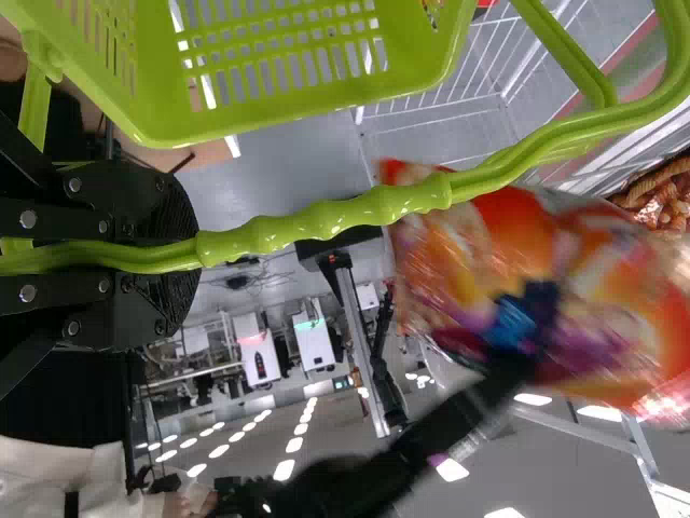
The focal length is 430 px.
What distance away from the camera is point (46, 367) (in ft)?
3.480

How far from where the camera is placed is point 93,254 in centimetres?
15.3

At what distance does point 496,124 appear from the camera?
2.374 feet

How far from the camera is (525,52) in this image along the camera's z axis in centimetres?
62.2

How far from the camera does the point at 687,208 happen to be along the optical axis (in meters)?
0.317

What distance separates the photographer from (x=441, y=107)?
710 millimetres

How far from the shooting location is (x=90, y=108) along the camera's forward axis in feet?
3.833

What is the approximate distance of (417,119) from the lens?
72.9 centimetres

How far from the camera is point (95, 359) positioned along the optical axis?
1130 mm

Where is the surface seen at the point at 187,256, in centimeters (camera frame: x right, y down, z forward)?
(-5.7, 0.1, 15.4)
